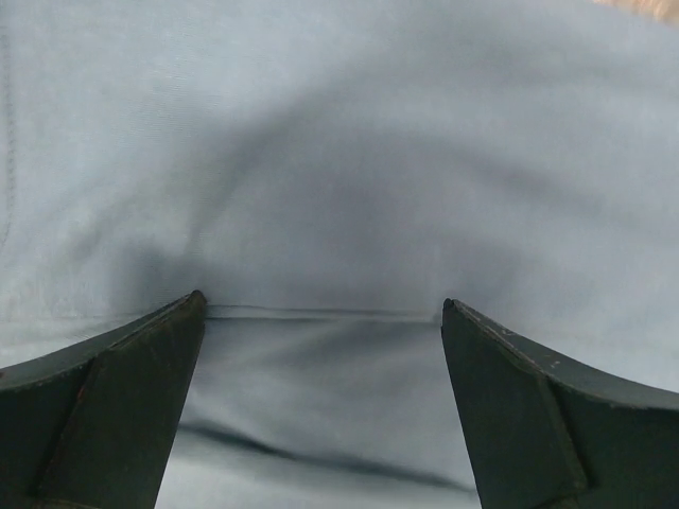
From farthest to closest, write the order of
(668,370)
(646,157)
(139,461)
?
1. (668,370)
2. (646,157)
3. (139,461)

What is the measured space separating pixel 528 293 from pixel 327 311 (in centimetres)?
8.4

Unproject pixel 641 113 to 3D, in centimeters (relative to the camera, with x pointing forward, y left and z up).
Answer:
(15.7, -11.6, 5.5)

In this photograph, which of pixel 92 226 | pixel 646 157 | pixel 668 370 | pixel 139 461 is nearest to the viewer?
pixel 139 461

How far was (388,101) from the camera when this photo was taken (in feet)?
0.47

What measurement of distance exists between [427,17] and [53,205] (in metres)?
0.14

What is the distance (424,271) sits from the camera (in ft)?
0.53

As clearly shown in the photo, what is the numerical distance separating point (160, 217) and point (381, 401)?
0.11 m

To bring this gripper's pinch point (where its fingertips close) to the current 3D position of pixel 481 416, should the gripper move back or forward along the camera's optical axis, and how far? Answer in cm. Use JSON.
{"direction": "back", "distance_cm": 4.2}

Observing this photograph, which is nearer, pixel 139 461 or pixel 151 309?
pixel 139 461

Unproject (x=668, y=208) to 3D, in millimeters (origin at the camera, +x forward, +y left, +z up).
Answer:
(170, -137, 20)

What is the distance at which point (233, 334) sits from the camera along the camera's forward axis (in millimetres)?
158

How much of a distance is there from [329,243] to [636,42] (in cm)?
13.4

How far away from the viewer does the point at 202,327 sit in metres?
0.15

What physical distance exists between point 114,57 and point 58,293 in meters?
0.08

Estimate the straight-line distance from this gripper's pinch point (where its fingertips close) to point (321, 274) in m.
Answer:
0.01

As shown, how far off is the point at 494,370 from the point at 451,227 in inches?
2.82

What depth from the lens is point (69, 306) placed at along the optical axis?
0.15 m

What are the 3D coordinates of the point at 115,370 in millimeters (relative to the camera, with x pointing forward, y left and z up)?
(91, 49, -25)

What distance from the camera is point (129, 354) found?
0.10 m

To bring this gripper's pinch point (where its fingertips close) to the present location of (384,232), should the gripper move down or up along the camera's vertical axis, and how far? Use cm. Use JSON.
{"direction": "up", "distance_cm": 2.7}

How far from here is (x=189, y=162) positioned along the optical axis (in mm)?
139

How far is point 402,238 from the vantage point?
0.16 meters

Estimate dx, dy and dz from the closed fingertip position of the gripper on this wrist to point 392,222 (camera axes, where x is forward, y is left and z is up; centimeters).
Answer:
(0.5, -2.6, 3.1)

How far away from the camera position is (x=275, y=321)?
0.16 metres

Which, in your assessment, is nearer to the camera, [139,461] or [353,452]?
[139,461]
